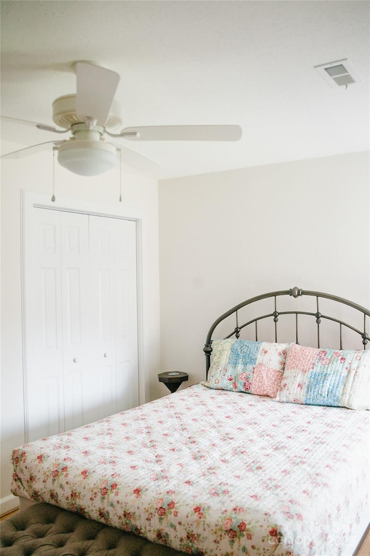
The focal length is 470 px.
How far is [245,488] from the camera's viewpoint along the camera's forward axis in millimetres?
1998

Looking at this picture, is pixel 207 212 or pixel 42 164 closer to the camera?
pixel 42 164

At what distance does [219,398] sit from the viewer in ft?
11.2

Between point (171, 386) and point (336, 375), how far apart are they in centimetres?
158

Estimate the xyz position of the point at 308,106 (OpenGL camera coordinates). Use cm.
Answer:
(70, 98, -270)

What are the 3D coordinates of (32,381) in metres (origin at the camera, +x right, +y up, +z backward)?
(-1.09, -0.73, -3.37)

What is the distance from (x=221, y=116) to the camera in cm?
283

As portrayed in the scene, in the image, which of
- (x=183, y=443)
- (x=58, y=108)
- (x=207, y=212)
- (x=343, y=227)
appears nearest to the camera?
(x=58, y=108)

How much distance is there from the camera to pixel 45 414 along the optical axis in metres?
3.47

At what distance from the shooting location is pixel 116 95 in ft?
8.20

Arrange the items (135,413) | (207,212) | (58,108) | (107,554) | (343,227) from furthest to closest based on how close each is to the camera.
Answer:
1. (207,212)
2. (343,227)
3. (135,413)
4. (58,108)
5. (107,554)

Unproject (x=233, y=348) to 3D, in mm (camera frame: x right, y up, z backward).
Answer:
(385, -559, -3734)

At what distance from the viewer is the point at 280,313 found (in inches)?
153

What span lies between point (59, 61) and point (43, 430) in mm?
2521

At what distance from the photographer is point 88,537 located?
1924mm

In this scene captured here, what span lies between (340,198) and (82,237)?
6.79ft

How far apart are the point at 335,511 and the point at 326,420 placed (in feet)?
3.03

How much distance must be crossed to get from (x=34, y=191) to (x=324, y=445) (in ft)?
8.22

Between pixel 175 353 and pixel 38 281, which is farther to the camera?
pixel 175 353

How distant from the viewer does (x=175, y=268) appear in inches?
179

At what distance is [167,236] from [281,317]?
138cm

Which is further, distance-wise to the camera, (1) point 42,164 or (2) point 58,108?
(1) point 42,164

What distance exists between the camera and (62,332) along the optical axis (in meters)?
3.63
